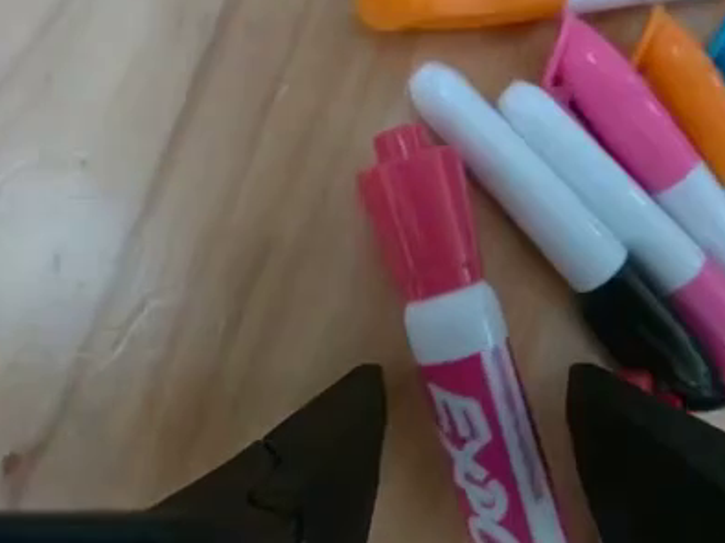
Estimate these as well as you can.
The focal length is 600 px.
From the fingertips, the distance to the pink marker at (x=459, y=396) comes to 1.3cm.
